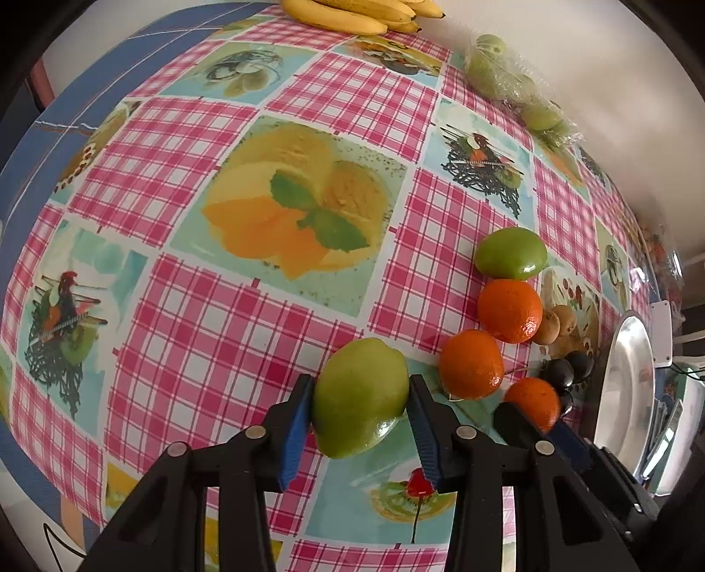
**Question:** Pixel (497, 302) is less than 7.1 cm from camera, true?
**Answer:** No

**Question:** What is the depth value of pixel (506, 179) in cm?
**Answer:** 19.6

**Question:** Give me the depth of pixel (558, 141). I need it in cm.
**Answer:** 22.6

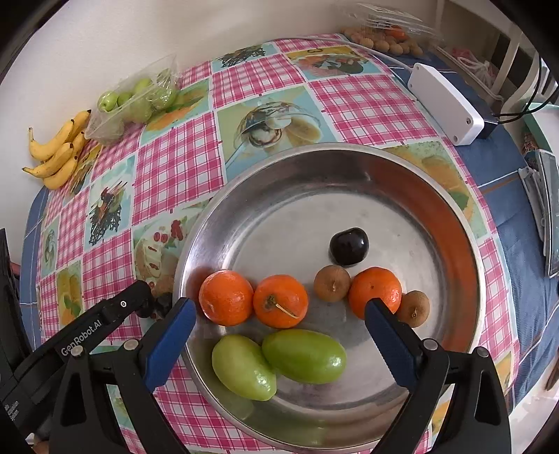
**Question:** Pixel (287, 95) is less than 30 cm from camera, true?
**Answer:** Yes

**Question:** What is the depth value of pixel (264, 377) in cm?
**Answer:** 12.0

**Question:** Give me the depth of pixel (250, 203). I need it in cm.
**Answer:** 16.8

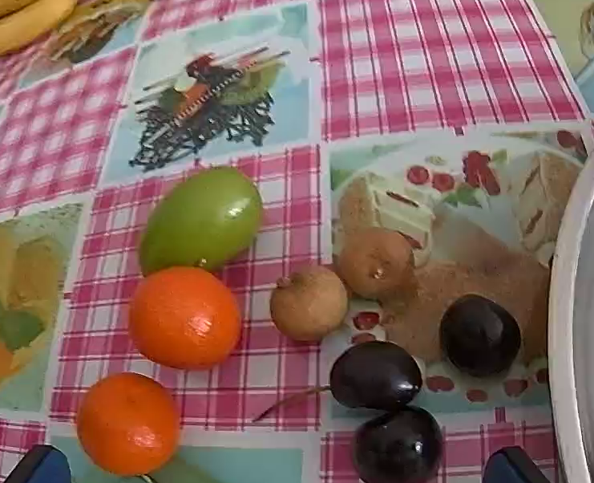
**Question:** Pixel (49, 39) is less than 55 cm from camera, true?
**Answer:** Yes

**Question:** What is the depth value of pixel (184, 7) in cm?
**Answer:** 32.0

**Question:** Give me the depth of pixel (42, 292). I need it in cm.
**Answer:** 22.7

